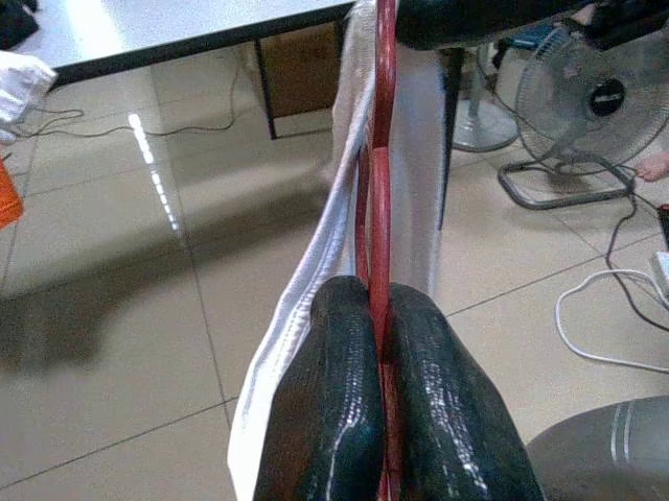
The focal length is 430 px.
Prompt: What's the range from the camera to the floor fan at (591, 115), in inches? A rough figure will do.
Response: 46 in.

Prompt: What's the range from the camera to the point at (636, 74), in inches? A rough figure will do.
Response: 42 in.

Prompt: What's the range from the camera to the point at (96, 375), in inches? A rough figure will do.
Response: 38 in.

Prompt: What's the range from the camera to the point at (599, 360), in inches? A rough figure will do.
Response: 38 in.

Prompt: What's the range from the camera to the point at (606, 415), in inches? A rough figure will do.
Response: 16 in.

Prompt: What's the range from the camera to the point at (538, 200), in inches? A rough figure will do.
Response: 53 in.

